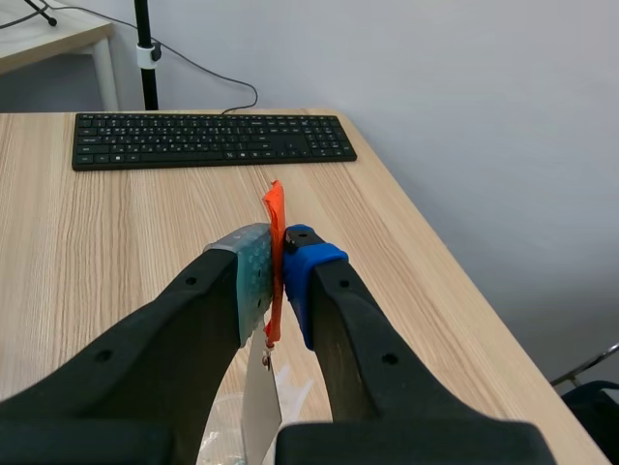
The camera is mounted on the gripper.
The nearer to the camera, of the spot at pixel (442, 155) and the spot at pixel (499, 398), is the spot at pixel (499, 398).
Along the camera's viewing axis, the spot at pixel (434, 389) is 0.060 metres out.
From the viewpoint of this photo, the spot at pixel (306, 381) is 0.363 metres away.
